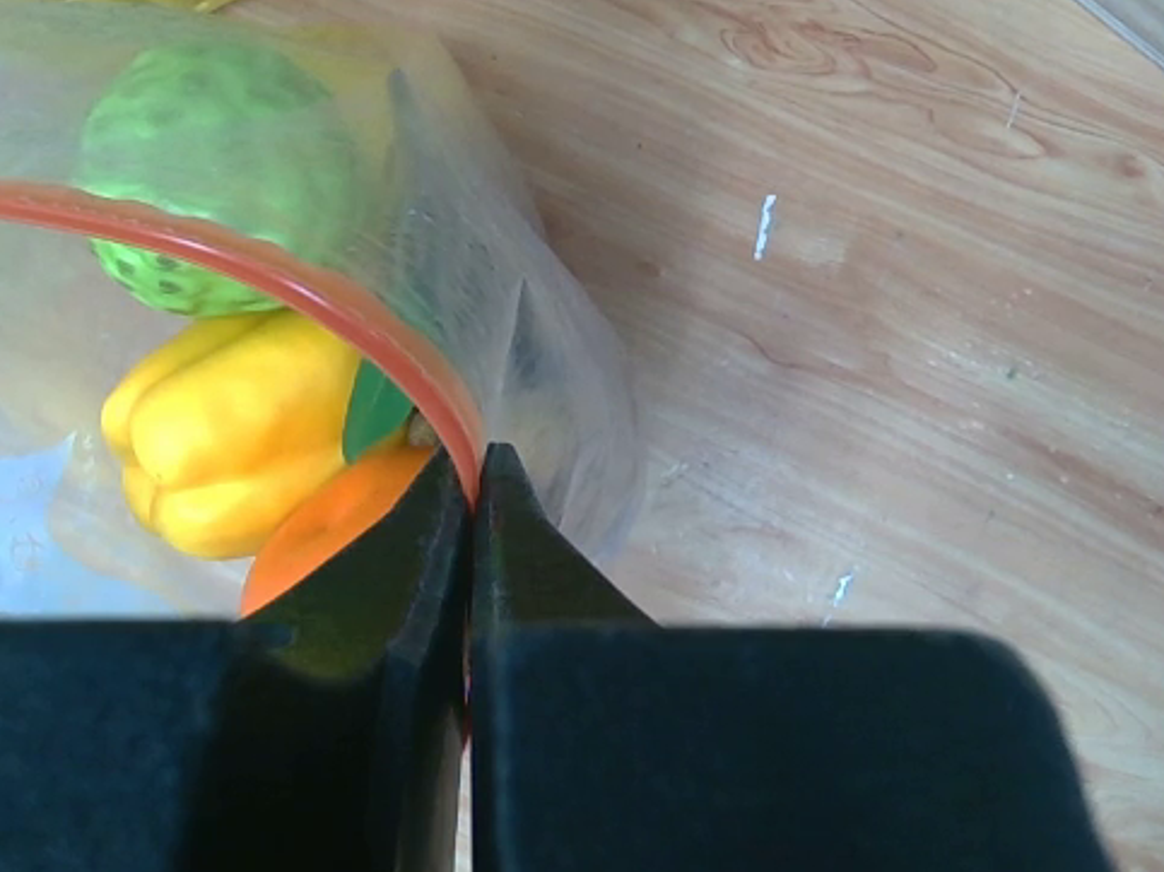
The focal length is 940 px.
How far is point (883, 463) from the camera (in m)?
0.358
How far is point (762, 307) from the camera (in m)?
0.367
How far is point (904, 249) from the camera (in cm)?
36.0
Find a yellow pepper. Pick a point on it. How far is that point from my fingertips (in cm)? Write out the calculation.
Where the fingertips would meet: at (477, 467), depth ≈ 14.9 cm
Yellow pepper: at (222, 427), depth ≈ 24.4 cm
Forward = object depth - fingertip depth = 24.4 - 14.9 = 9.5 cm
Right of the fingertips ≈ -7.0 cm
Down from the fingertips ≈ 0.2 cm
Total distance = √(forward² + right² + down²) = √(9.5² + (-7.0)² + 0.2²) = 11.8 cm
